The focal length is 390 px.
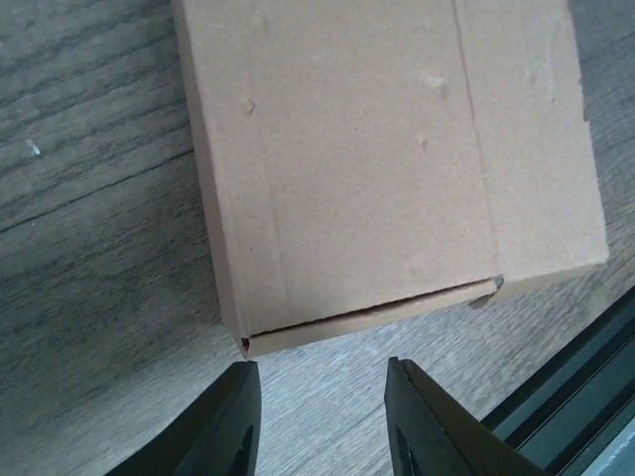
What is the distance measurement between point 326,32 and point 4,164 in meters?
0.119

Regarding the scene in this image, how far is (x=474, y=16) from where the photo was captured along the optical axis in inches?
5.38

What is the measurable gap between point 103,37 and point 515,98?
0.510 feet

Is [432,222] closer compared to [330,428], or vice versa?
[432,222]

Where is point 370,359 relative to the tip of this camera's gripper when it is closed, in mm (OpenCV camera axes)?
(22, 19, 81)

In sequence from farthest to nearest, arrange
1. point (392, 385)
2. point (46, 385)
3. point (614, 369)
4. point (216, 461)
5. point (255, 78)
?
point (614, 369) → point (46, 385) → point (255, 78) → point (392, 385) → point (216, 461)

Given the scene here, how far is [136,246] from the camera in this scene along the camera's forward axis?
5.77 inches

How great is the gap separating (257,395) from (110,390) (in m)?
0.081

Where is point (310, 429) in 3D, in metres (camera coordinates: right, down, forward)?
(-0.005, 0.081, 0.166)

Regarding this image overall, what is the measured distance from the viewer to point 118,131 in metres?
0.146

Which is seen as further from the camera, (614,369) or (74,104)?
(614,369)

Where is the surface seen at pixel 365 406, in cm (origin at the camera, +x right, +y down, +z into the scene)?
(2.0, 7.4, 17.5)

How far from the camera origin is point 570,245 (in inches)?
5.70

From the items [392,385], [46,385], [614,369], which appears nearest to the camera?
[392,385]

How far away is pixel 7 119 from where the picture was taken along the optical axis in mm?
135

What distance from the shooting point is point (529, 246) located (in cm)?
13.9

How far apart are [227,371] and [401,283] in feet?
0.204

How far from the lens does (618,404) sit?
8.85 inches

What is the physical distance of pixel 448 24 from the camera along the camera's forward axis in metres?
0.133

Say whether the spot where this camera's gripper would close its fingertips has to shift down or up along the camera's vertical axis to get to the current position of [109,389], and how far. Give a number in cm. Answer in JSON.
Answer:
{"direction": "down", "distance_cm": 2.0}

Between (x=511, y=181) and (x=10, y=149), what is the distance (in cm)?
17.7

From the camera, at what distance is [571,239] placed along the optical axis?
14.5 cm

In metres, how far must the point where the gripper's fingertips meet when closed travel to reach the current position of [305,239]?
0.040

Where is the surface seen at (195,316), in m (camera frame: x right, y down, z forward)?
(-0.049, 0.030, 0.153)

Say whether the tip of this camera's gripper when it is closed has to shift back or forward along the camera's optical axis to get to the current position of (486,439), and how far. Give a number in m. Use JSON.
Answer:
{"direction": "back", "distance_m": 0.038}

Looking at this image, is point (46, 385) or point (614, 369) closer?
point (46, 385)

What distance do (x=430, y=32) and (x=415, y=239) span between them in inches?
2.78
